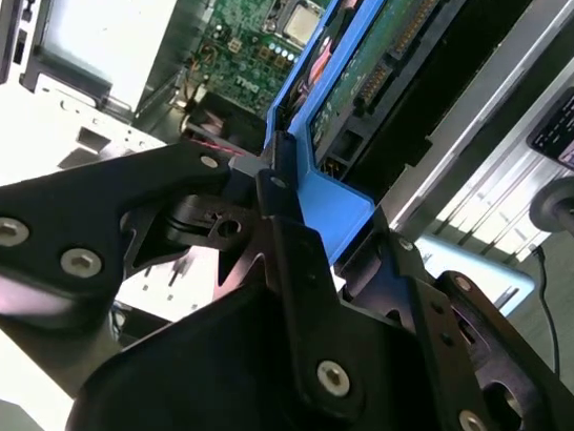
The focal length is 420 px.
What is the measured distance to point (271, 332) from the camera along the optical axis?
76 millimetres

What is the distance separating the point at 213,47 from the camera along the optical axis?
0.43 m

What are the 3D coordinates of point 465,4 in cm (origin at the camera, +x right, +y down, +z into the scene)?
(4.8, -5.6, 10.9)

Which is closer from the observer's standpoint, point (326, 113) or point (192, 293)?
point (326, 113)

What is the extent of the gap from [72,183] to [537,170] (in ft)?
1.84

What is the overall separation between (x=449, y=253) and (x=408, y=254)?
0.45 m

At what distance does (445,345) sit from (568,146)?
50.7 centimetres

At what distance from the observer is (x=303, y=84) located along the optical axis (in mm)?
210

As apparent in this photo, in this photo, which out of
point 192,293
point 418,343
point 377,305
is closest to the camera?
point 418,343

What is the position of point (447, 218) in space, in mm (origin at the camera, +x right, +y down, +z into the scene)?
(214, 3, 554)

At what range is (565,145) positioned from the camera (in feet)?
1.58

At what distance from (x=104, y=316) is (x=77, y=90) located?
11.25 inches

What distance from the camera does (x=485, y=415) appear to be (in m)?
0.07

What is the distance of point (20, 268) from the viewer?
0.207 feet

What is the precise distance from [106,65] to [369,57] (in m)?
0.24

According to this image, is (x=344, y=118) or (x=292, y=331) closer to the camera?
(x=292, y=331)

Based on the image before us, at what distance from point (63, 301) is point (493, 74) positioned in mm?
358

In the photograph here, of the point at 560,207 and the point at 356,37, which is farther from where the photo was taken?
the point at 560,207

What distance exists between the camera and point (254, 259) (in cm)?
9.7

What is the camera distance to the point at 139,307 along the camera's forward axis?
65.4 centimetres

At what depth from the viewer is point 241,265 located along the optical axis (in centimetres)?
10.3

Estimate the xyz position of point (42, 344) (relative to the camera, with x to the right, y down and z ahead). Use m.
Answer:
(-0.039, 0.020, 0.066)

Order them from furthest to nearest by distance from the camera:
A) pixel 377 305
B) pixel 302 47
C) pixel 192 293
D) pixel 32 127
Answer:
pixel 192 293
pixel 32 127
pixel 302 47
pixel 377 305
